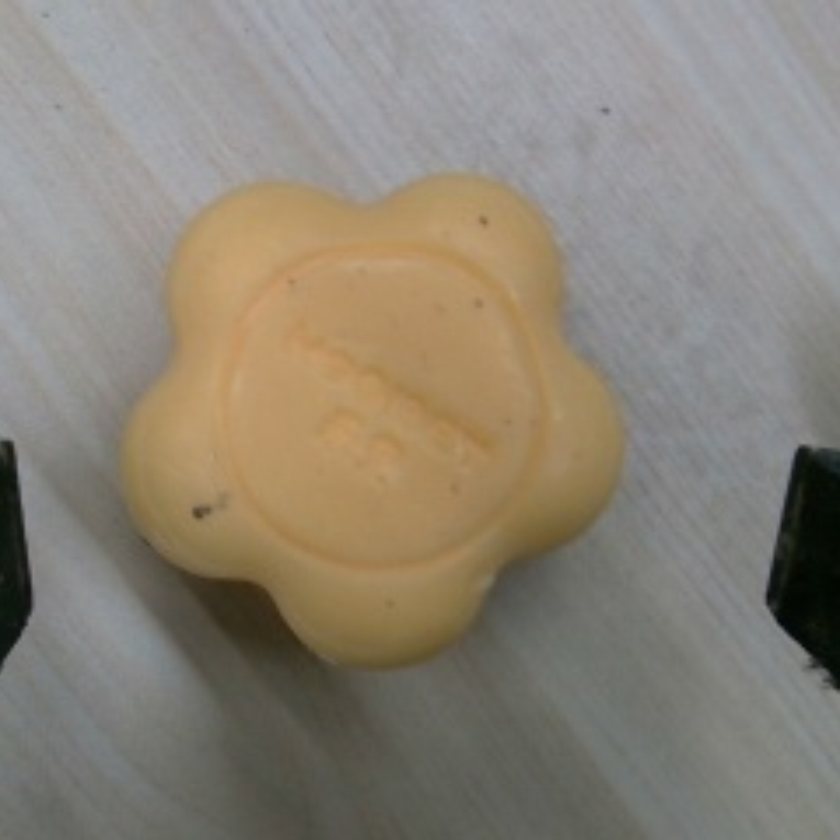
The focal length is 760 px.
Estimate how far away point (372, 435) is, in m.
0.089
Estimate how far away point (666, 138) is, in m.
0.127
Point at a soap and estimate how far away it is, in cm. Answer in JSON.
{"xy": [372, 439], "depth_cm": 8.9}
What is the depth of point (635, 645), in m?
0.128
